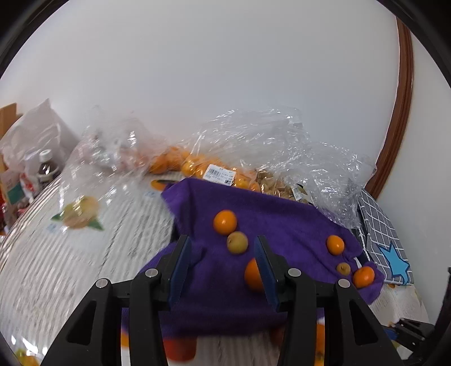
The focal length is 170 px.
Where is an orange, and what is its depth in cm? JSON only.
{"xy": [224, 221], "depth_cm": 22.2}
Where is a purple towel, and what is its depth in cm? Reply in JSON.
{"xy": [216, 303], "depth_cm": 14.7}
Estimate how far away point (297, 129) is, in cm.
40.4
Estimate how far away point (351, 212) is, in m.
0.319
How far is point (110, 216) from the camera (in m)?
0.199
